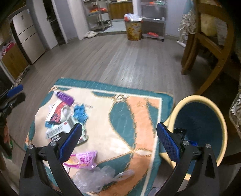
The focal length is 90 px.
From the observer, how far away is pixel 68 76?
785 millimetres

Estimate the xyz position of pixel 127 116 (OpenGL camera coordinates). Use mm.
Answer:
(24, -49, -255)

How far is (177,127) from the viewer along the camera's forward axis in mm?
336

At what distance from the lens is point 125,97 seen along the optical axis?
28.9cm

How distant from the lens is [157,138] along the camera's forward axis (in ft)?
0.67

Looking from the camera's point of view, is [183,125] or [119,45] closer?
[183,125]

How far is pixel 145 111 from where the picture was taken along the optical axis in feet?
0.83

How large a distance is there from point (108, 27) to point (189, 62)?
2162 mm

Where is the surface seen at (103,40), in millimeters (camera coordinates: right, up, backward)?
(-254, 893, -1208)

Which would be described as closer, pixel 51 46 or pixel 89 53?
pixel 89 53

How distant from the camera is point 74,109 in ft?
0.83

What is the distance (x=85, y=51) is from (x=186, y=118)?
124.2 centimetres

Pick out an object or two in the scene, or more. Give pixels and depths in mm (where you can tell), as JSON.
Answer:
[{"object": "pink wrapper", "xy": [83, 160], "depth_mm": 180}, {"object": "clear plastic bag", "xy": [98, 176]}, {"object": "crumpled blue scrap", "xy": [80, 113], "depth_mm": 256}, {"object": "purple tube", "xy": [64, 96], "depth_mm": 288}]

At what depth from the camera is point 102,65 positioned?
0.80 meters

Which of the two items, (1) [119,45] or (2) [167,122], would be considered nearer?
(2) [167,122]

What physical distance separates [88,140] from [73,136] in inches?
6.59

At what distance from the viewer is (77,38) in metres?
1.46

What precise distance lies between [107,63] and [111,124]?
2.277 ft
